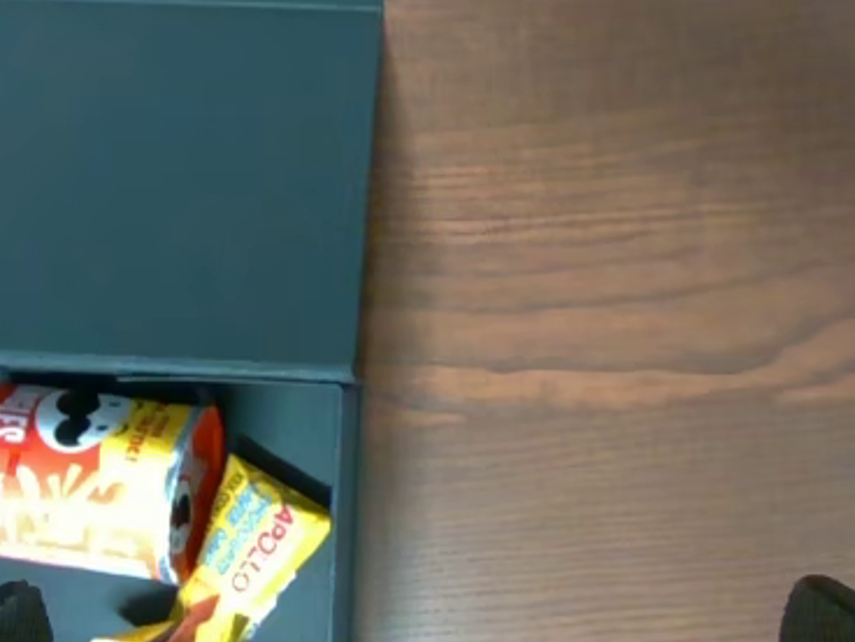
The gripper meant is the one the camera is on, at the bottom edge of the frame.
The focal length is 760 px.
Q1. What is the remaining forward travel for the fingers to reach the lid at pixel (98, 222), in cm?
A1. roughly 20 centimeters

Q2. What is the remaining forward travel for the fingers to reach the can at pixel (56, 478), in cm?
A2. roughly 15 centimeters

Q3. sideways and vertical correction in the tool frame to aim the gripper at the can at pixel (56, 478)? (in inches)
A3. left: 5 inches and down: 3 inches

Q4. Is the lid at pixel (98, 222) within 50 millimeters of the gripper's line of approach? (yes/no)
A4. no

